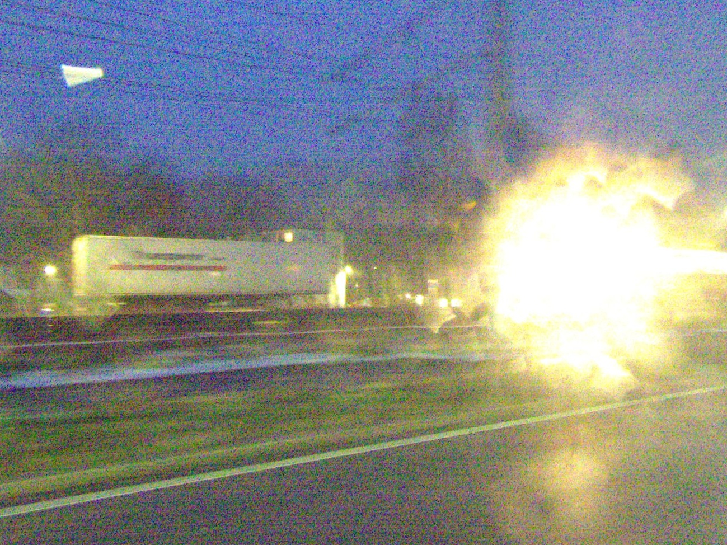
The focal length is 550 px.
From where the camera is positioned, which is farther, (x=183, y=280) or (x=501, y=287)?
(x=183, y=280)

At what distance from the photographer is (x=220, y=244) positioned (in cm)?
2942

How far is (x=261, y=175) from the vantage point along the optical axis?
44095 millimetres

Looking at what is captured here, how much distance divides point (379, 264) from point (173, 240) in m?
22.2

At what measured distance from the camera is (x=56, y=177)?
3130 centimetres

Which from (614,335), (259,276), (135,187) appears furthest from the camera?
(135,187)

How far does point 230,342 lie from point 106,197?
2894cm

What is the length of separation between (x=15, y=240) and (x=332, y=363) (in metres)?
31.9

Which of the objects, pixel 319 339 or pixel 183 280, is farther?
pixel 183 280

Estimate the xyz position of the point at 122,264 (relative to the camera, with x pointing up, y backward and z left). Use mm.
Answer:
(342, -26601, 11842)

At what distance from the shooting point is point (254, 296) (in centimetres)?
3035

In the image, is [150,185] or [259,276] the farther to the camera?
[150,185]

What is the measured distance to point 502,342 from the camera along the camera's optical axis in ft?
33.9

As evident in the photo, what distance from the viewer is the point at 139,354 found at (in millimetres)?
7952

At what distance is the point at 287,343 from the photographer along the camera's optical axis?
9.21 metres

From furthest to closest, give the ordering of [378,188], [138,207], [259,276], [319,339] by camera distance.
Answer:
[378,188] → [138,207] → [259,276] → [319,339]

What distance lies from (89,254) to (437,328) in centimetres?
2040

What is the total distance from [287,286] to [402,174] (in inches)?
888

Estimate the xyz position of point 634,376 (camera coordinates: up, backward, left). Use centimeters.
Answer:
(-135, -762, -366)

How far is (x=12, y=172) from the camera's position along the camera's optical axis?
1235 inches

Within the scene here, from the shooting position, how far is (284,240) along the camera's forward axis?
3146 cm

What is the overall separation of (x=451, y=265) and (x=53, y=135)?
28238mm

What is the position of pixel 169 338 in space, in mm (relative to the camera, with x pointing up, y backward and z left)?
(-1045, -8956, 3200)
